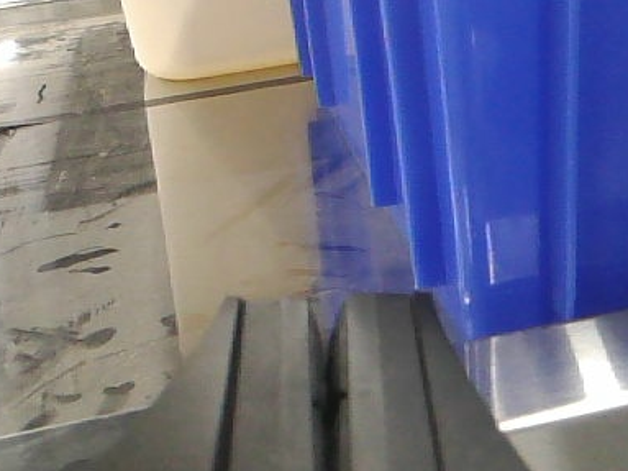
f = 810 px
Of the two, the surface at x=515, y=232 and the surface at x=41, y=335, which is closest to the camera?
the surface at x=515, y=232
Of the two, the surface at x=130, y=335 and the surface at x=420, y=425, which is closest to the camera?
the surface at x=420, y=425
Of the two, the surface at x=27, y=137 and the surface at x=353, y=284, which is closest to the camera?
the surface at x=353, y=284
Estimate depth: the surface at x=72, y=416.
approximately 266 millimetres
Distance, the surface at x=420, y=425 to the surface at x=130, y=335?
approximately 230 millimetres
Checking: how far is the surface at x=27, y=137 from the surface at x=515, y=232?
approximately 373 millimetres
